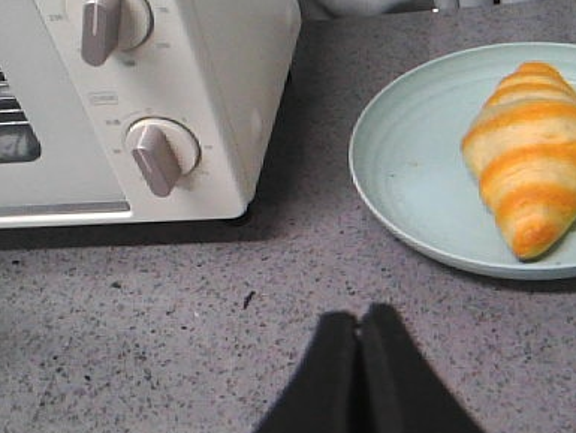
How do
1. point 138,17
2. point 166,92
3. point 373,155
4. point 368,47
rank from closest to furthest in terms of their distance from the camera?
point 138,17 → point 166,92 → point 373,155 → point 368,47

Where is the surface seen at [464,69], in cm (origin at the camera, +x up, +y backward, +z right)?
(9.8, -47.6, 11.8)

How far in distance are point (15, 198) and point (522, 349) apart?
281 mm

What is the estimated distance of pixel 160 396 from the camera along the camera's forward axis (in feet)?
1.18

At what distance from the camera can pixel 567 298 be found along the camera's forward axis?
347 millimetres

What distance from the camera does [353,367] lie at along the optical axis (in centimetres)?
9.4

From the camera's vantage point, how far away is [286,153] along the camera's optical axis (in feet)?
1.58

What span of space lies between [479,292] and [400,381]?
28.5cm

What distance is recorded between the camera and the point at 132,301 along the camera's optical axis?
0.41m

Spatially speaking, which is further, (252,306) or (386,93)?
(386,93)

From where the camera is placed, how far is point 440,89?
0.47 metres

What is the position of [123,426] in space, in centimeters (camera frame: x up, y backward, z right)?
(-9.4, -35.1, -7.3)

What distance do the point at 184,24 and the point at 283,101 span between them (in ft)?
0.68

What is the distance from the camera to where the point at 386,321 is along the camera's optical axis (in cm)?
10.7

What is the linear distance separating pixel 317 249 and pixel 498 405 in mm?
134

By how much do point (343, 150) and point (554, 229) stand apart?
6.25 inches

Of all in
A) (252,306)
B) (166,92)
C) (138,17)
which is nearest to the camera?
(138,17)

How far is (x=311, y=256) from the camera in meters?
0.40

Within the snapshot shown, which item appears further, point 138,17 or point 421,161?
point 421,161

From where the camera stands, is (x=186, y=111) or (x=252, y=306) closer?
(x=186, y=111)

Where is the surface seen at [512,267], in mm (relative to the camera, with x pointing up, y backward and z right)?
(-24, -340, 106)

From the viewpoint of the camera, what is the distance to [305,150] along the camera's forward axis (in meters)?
0.48

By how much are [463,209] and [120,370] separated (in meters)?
0.20
